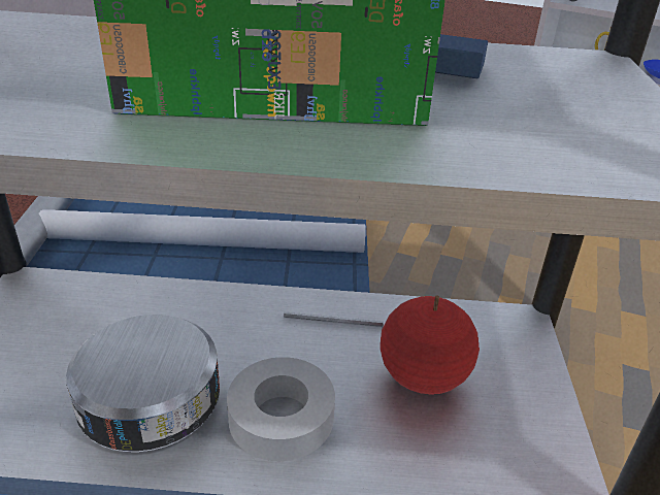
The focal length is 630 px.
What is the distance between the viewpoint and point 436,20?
24.1 cm

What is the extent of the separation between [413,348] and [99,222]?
30.9 centimetres

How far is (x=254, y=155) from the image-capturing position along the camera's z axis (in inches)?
9.32

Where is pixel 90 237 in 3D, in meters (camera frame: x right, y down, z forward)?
(-0.206, -0.008, 0.543)

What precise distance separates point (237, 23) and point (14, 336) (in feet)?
0.977

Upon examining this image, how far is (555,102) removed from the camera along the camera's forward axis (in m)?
0.295

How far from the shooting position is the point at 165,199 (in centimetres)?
23.4

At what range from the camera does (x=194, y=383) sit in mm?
354

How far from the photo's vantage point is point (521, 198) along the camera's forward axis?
0.733 ft

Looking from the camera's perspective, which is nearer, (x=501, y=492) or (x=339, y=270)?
(x=501, y=492)

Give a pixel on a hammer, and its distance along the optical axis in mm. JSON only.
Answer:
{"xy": [178, 230], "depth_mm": 538}

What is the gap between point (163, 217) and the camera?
0.544m

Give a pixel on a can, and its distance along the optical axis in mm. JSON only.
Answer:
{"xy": [143, 383], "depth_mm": 353}

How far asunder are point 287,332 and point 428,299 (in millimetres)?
109

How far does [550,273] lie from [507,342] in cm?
6.0

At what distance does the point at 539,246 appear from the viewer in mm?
578

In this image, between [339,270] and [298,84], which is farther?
[339,270]

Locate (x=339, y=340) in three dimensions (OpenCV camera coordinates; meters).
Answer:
(0.007, 0.065, 0.438)

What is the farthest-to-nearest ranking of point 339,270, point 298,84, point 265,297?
1. point 339,270
2. point 265,297
3. point 298,84
